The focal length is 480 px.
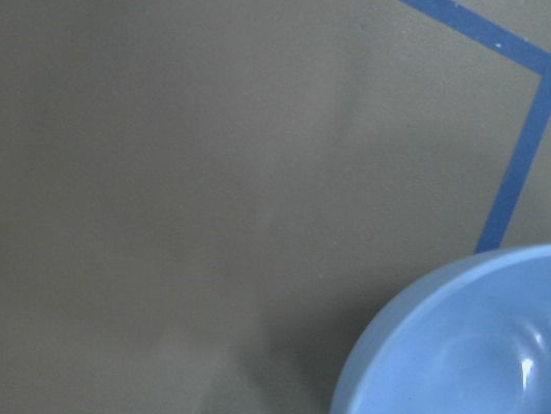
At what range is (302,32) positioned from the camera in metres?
0.176

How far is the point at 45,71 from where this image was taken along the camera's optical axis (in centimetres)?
16.3

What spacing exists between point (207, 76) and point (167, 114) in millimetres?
20

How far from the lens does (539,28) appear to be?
7.56 inches

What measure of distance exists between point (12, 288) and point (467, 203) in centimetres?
17.2

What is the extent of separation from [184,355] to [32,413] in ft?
0.178

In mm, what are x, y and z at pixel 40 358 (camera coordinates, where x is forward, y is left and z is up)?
(169, 81, -52)

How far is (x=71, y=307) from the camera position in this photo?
0.169 m

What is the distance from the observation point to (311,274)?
183mm

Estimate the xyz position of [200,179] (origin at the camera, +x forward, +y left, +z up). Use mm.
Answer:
(174, 27, 10)

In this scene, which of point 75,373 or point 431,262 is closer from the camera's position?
point 75,373

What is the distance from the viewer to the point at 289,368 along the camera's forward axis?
18.4cm

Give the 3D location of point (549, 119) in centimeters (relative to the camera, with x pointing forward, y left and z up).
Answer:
(19.6, -11.5, 3.7)

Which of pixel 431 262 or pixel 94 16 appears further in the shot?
pixel 431 262

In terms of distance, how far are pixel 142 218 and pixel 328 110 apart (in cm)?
7.9

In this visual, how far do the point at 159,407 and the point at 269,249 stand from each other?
7.0 centimetres

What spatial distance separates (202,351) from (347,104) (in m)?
0.107

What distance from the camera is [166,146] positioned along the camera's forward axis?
0.171 metres

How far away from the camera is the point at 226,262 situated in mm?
177

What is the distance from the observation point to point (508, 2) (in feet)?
0.619

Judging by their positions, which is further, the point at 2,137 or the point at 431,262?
the point at 431,262
